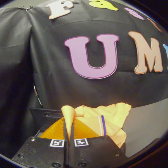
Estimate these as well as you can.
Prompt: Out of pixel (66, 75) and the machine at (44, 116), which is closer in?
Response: The nearer one is the machine at (44, 116).

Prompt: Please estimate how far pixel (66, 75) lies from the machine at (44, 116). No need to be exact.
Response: About 13 inches.

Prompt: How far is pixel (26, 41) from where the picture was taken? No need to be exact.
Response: About 13 inches from the camera.

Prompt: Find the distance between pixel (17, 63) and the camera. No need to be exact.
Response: Somewhere near 12 inches.

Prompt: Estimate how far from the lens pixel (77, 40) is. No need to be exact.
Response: Pixel (77, 40) sits about 16 inches away.

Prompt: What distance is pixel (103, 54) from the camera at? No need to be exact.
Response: Roughly 16 inches.

